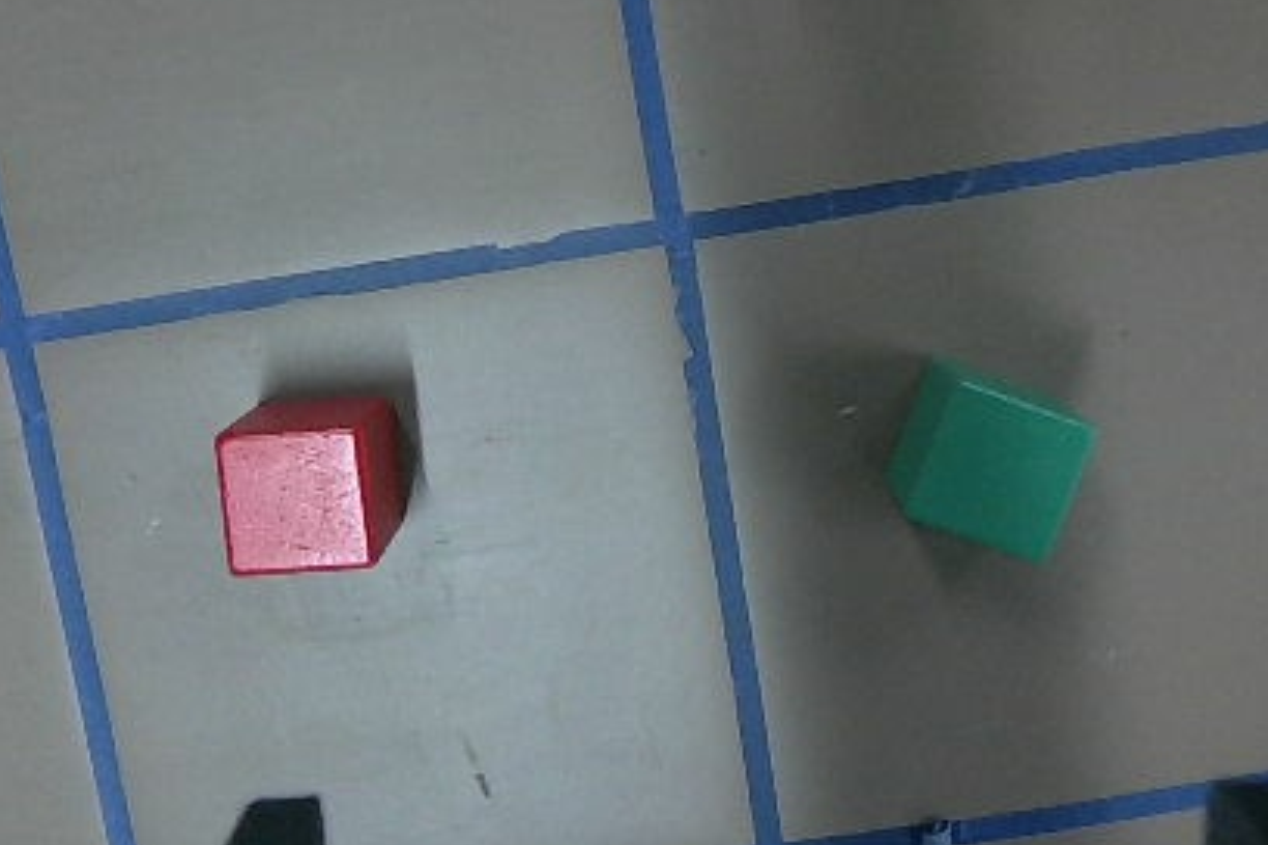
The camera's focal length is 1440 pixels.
Q: Width of the red block at (312, 483) please. Tell me briefly.
A: Maybe 2.5 inches.
Q: camera to the red block at (312, 483) distance pls
Tell me briefly.
A: Depth: 18.3 inches.
